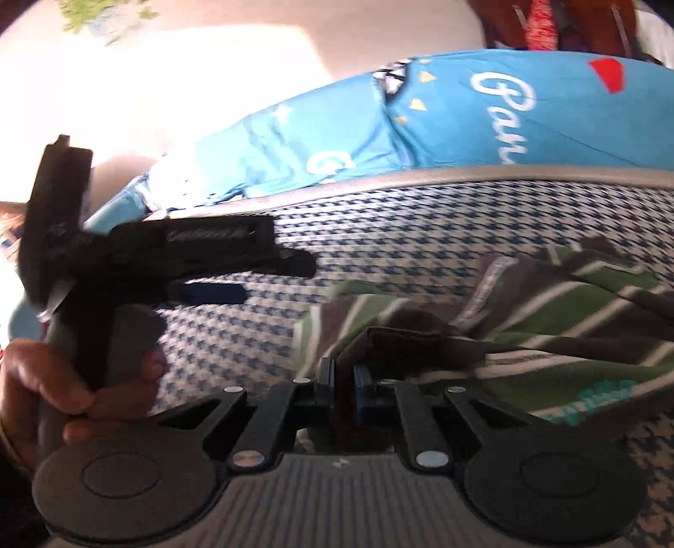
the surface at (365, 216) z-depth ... 401 mm
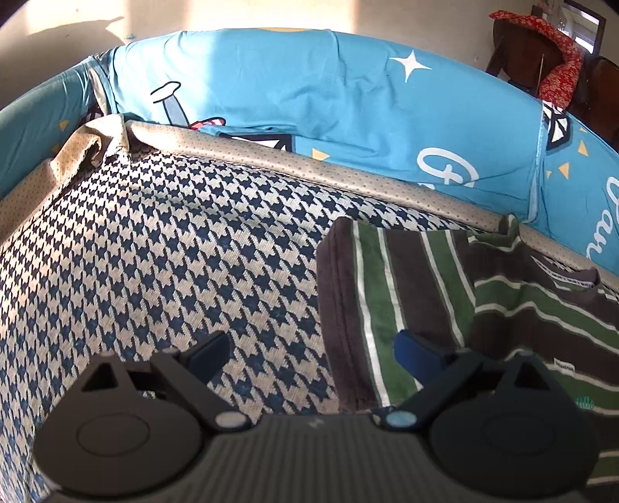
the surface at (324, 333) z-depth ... 210 mm
